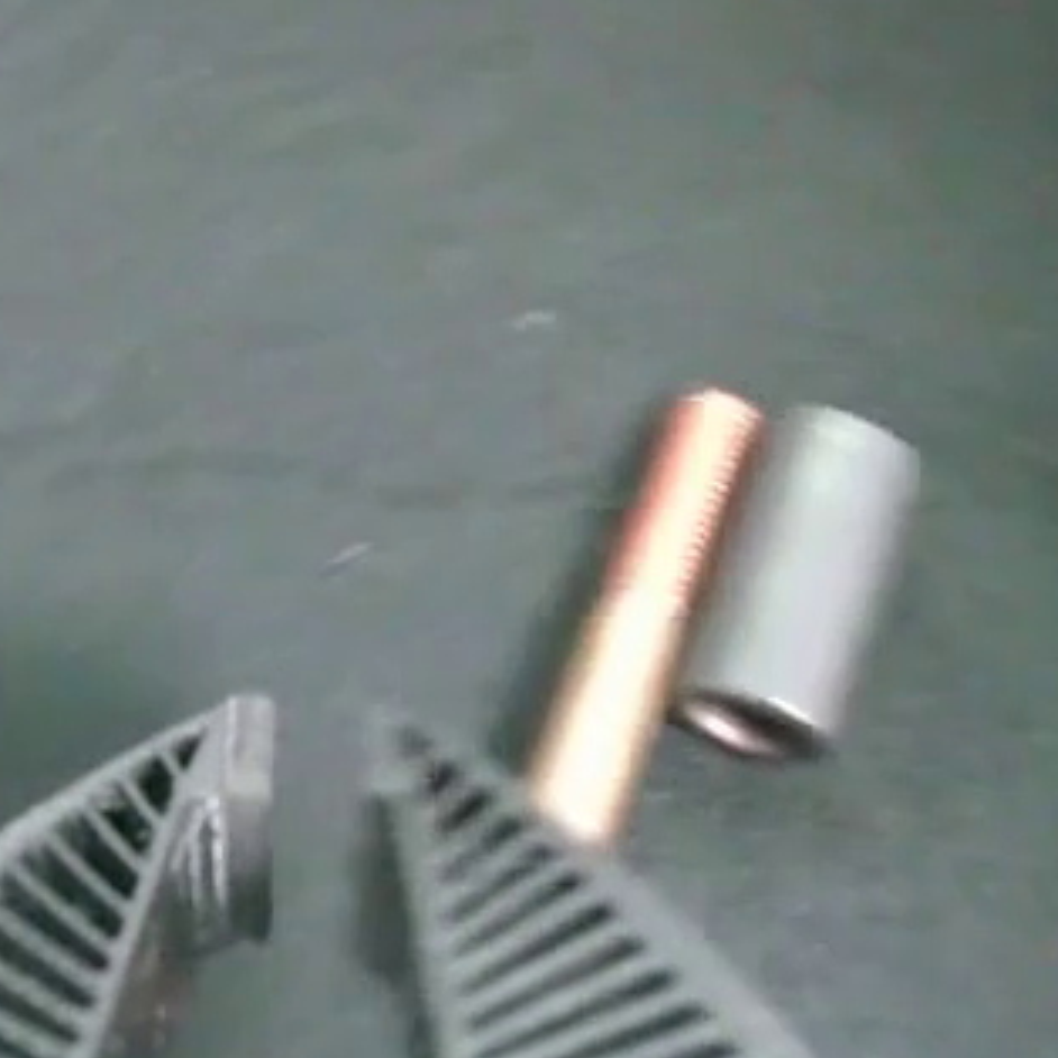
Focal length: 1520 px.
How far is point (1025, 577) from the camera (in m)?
0.17
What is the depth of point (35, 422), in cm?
18.1
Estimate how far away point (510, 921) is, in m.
0.10
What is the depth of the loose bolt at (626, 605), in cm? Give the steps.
Real size: about 1.1 cm
Endpoints: (593, 593), (685, 626)
Size in the image = sqrt((685 - 593)^2 + (626 - 593)^2) = 98 px
Distance = focal length * real size / size in the image = 1520 * 1.1 / 98 = 17.1 cm
